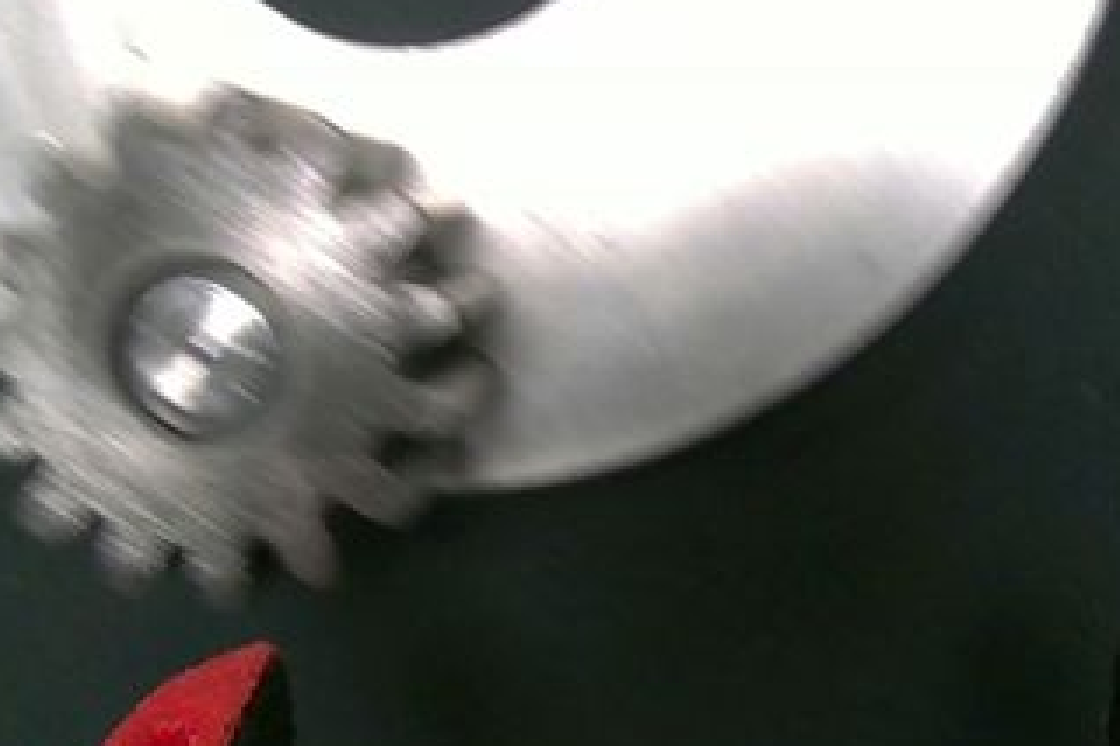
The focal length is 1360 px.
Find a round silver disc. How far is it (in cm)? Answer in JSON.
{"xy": [743, 138], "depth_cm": 13.0}
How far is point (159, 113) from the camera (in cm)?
11.3
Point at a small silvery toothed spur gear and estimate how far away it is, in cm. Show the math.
Position in the image: (222, 337)
Endpoints: (99, 548), (359, 141)
Span in the image = sqrt((359 - 99)^2 + (548 - 141)^2) = 483 px
Actual span ≈ 4.0 cm
Distance from the camera = focal length * actual span / span in the image = 1360 * 4.0 / 483 = 11.3 cm
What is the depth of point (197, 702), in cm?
8.8
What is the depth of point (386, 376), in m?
0.114
